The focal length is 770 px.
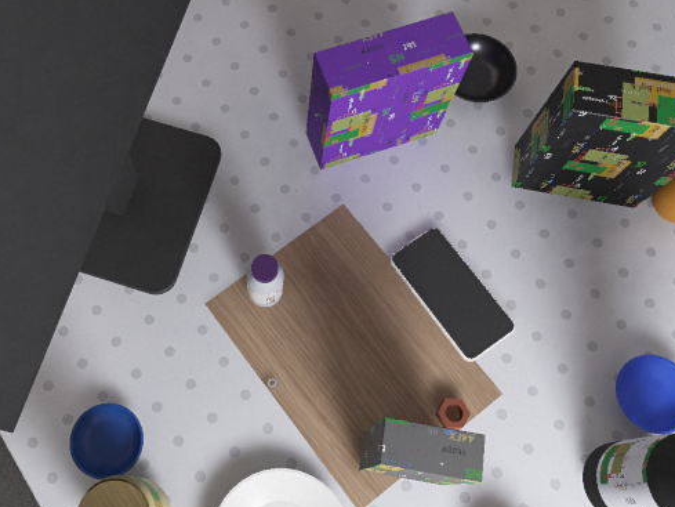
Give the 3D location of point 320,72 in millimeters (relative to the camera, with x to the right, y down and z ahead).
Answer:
(-18, -194, 820)

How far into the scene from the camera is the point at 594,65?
2.714ft

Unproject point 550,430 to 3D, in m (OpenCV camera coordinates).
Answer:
(0.242, 0.203, 0.921)

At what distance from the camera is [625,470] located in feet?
2.637

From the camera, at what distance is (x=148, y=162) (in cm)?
96.6

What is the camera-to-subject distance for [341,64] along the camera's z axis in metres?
0.819

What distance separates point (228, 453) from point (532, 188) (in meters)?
0.500

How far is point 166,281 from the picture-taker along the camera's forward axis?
3.026 feet

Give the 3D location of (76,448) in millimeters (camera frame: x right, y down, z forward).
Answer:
(-295, 220, 853)

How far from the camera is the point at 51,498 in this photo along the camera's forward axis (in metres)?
0.848

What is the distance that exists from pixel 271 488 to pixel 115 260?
327 mm

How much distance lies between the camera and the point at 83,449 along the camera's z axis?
0.859m

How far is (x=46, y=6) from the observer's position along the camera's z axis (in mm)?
551

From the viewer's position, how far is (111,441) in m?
0.868

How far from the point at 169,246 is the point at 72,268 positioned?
6.67 inches
